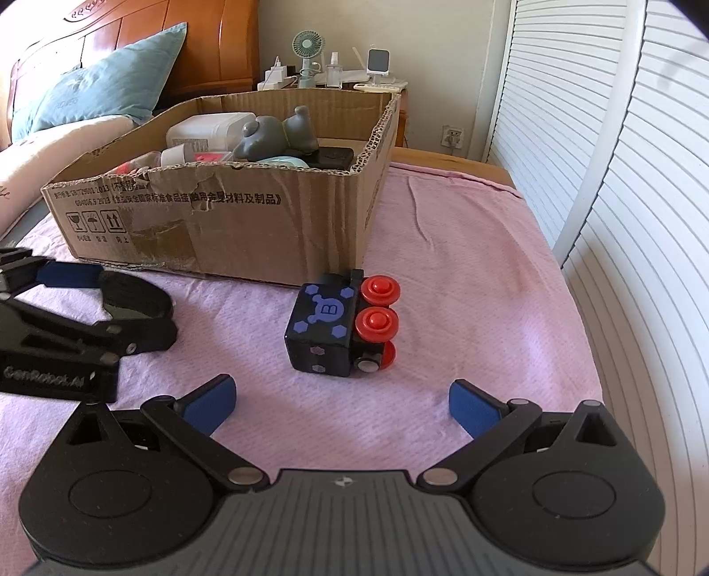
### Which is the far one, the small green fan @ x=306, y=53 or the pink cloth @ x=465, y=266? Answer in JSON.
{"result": "small green fan"}

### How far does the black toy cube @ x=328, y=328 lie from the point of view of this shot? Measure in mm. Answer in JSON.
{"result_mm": 142}

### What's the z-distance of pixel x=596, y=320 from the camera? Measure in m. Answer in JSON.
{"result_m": 0.370}

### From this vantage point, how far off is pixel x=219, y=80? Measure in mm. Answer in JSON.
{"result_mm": 860}

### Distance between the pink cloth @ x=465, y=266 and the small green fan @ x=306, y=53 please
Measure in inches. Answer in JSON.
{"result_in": 38.6}

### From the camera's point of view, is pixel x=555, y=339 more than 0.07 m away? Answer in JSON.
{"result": true}

